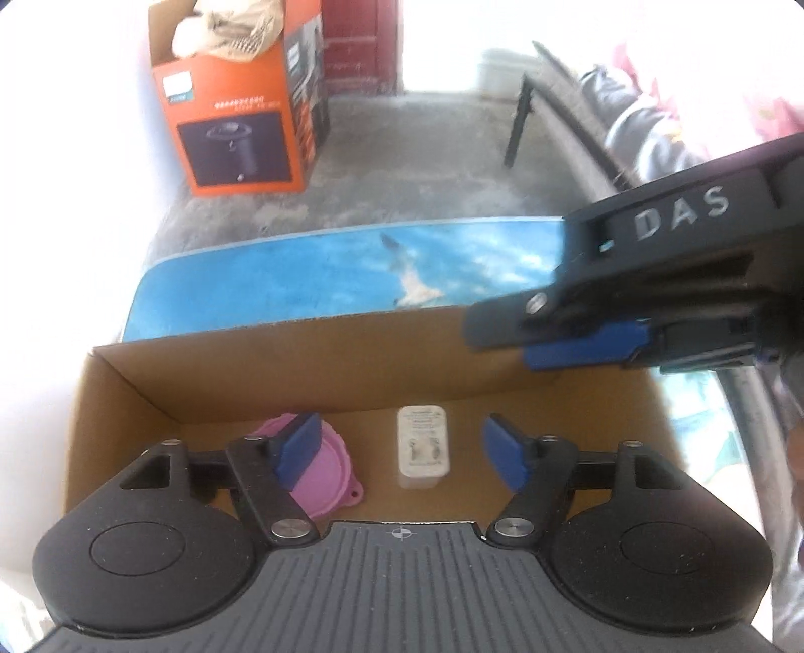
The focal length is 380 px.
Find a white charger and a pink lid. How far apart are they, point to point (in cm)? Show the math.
White charger: pixel (423, 447), depth ~ 21.9 cm
Pink lid: pixel (327, 472), depth ~ 21.8 cm
Gap in the image plane ~ 6.2 cm
Depth gap = 21.9 - 21.8 = 0.1 cm
Distance = sqrt(gap in the image plane**2 + depth gap**2) = sqrt(6.2**2 + 0.1**2) = 6.2 cm
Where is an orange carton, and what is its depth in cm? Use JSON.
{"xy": [241, 121], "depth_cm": 88.9}
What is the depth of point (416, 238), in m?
0.370
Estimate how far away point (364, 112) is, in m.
1.425
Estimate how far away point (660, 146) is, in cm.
43.9
